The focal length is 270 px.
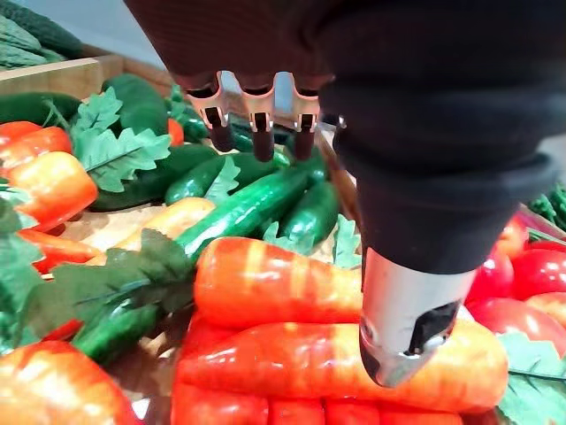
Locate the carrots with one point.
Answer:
(336, 363)

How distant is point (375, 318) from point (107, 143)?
0.786 ft

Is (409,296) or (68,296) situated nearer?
(409,296)

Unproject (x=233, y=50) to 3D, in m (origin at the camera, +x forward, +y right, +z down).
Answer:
(0.078, -0.016, -0.049)

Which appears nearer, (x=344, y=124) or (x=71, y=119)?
(x=344, y=124)

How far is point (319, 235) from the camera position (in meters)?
0.245

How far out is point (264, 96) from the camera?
0.145m

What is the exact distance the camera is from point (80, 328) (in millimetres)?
128

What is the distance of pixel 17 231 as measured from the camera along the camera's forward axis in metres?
0.126

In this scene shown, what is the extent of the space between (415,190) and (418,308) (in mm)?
34

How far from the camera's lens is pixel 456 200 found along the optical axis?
51 millimetres

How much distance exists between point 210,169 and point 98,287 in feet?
0.521

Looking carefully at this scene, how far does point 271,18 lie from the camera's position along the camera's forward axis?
6.1cm

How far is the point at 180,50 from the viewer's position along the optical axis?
81 mm

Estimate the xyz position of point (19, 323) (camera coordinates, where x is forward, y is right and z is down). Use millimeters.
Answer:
(114, -117, 44)

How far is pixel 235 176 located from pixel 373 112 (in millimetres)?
224

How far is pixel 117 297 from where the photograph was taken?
131 mm

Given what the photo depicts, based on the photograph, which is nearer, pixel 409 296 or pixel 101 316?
pixel 409 296
